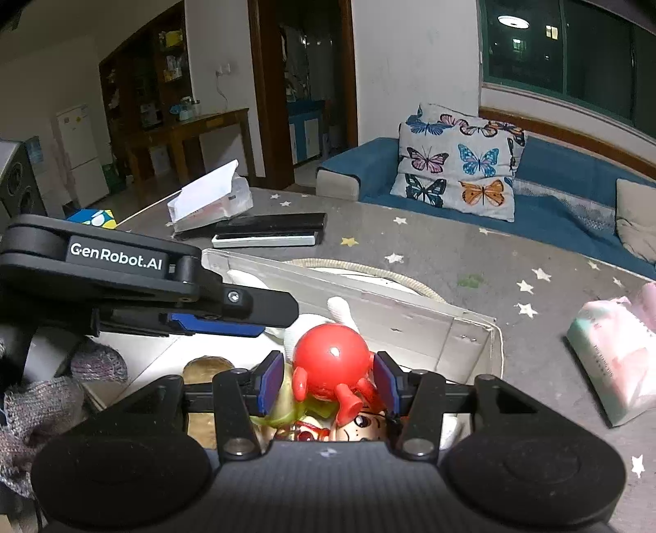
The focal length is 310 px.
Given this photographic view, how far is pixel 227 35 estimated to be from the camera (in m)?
1.801

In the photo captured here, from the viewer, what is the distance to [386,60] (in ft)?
4.873

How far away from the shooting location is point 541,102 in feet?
4.775

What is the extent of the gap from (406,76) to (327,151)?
2051mm

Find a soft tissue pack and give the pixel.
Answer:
(607, 353)

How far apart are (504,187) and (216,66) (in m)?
2.468

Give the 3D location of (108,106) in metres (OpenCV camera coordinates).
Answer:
(-3.191, -2.563, 2.925)

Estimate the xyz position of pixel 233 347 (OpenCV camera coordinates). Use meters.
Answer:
(-0.091, 0.059, 0.273)

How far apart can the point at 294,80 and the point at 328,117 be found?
655mm

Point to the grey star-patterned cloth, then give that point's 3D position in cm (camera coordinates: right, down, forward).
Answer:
[451,246], at (17.1, -5.3, 40.2)

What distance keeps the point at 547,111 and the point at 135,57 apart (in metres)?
4.639

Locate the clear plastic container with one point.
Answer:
[472, 345]

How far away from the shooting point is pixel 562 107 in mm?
1382

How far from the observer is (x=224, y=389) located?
8.2cm

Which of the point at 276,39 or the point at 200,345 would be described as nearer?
the point at 200,345

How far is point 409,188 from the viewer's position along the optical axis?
4.506 ft

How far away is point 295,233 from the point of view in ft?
1.350

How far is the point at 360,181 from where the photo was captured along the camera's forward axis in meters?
1.196

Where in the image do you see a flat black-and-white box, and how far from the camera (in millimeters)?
[267, 232], 413 millimeters

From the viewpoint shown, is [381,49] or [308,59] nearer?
[381,49]

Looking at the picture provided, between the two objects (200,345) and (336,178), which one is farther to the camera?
(336,178)
